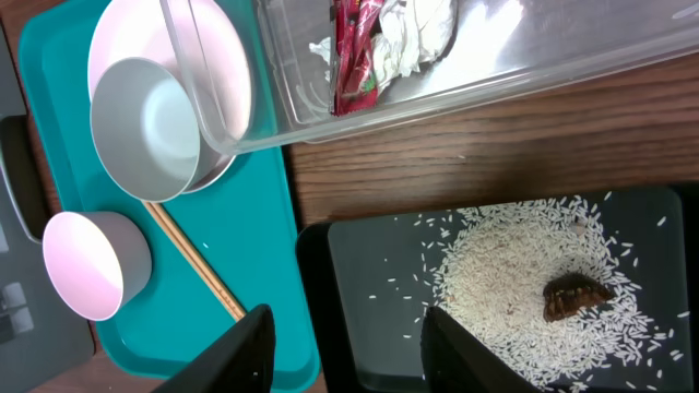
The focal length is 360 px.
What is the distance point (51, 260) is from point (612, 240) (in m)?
0.534

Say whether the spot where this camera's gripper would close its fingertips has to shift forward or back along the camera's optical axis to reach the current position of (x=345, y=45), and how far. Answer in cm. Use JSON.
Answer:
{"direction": "forward", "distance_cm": 12.8}

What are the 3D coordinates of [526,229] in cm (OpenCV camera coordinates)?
(13.1, 2.5, 25.6)

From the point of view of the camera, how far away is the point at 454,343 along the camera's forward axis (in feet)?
0.232

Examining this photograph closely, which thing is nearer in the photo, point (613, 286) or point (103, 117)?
point (613, 286)

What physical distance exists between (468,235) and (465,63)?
126 mm

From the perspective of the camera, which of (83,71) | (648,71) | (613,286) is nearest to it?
(648,71)

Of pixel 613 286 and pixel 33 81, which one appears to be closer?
pixel 613 286

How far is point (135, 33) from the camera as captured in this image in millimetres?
330

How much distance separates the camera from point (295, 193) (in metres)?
0.321

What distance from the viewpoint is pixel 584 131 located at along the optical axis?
23.6 cm

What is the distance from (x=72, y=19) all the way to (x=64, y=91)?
0.078 meters

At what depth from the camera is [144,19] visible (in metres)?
0.320

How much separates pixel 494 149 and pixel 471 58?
6.6 cm

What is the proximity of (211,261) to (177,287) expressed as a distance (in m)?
0.064

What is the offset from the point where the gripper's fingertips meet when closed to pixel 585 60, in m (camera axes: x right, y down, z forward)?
(0.104, -0.093, 0.057)

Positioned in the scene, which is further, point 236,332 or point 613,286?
point 613,286

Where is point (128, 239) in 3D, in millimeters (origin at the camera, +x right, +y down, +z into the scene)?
(-226, 46, 364)

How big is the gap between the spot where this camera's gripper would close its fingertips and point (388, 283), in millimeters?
216

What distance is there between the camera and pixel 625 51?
0.464 ft

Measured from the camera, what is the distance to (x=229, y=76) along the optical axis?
0.302 m

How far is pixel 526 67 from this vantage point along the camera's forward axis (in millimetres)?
236

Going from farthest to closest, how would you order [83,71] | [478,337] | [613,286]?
1. [83,71]
2. [478,337]
3. [613,286]

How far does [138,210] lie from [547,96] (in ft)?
1.332

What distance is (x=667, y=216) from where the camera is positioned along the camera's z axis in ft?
0.743

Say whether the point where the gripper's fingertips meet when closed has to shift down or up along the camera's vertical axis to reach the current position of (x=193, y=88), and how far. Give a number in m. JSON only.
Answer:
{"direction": "up", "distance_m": 0.098}

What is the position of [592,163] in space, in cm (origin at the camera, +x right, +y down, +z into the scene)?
(16.7, -2.2, 23.8)
